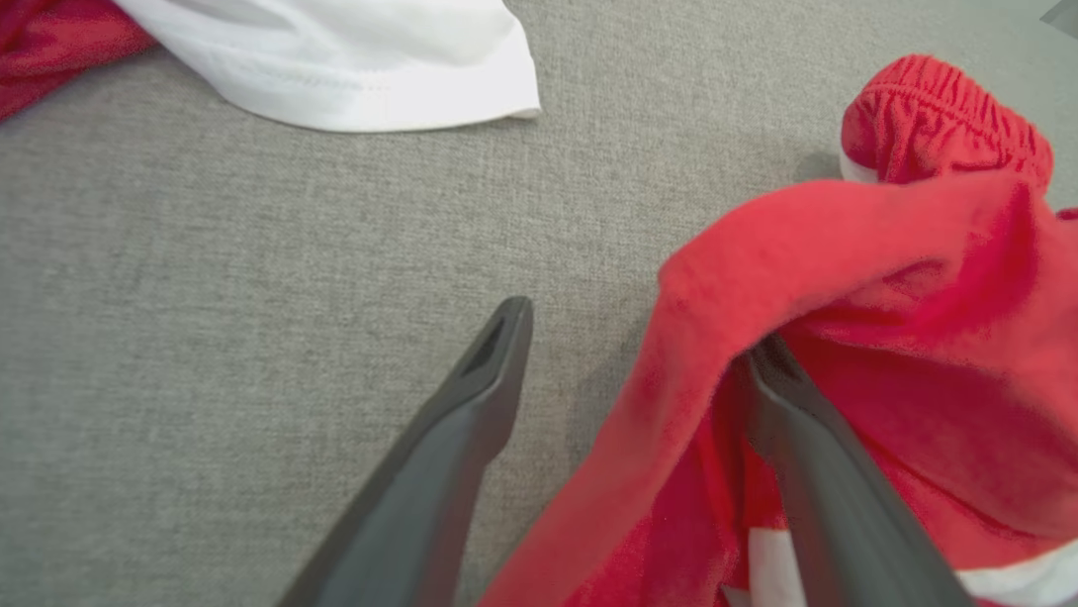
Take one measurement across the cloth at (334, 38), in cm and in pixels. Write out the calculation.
Actual span: about 8.7 cm
Edge pixels: (157, 38), (525, 38)
Span in the image = 525 - 157 = 368 px
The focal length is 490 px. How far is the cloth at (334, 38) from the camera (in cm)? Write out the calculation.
Distance = focal length * actual span / span in the image = 490 * 8.7 / 368 = 11.6 cm
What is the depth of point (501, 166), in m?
0.135
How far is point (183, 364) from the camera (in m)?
0.100
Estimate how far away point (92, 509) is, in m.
0.089
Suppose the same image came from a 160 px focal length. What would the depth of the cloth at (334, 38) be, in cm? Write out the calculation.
Distance = focal length * actual span / span in the image = 160 * 8.7 / 368 = 3.8 cm
